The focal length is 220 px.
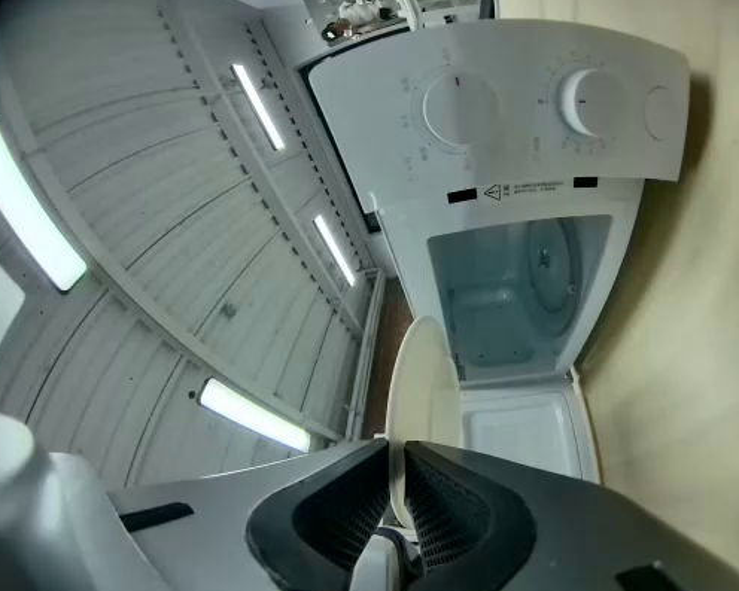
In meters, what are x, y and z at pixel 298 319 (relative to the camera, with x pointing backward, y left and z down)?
(-2.877, 0.918, 0.295)

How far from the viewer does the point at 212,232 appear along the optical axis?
1995 mm

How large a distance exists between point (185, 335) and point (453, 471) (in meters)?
1.91

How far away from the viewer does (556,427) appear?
243mm

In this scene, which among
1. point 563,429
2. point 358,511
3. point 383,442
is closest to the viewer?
point 358,511

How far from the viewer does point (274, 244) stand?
109.33 inches

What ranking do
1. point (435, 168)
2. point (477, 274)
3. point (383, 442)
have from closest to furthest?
point (383, 442)
point (435, 168)
point (477, 274)

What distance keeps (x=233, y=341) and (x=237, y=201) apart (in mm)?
1527

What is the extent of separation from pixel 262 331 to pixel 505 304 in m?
2.39

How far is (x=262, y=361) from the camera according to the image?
220.8 centimetres

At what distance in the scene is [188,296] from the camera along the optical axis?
1671 millimetres

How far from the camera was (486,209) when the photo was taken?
0.16m

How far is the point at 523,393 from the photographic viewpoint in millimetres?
297

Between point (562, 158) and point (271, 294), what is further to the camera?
point (271, 294)

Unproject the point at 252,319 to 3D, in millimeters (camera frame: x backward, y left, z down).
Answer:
(-2239, 1218, 222)

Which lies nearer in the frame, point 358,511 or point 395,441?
point 358,511

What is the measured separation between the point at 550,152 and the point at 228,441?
243.6cm

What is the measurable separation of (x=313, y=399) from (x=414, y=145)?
9.831ft

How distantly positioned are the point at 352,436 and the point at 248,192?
3309 millimetres

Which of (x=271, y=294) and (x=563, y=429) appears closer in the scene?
(x=563, y=429)

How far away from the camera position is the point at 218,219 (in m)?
2.08

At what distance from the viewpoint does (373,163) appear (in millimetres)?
123

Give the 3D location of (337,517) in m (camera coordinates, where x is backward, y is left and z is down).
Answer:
(-0.057, 0.014, 0.076)
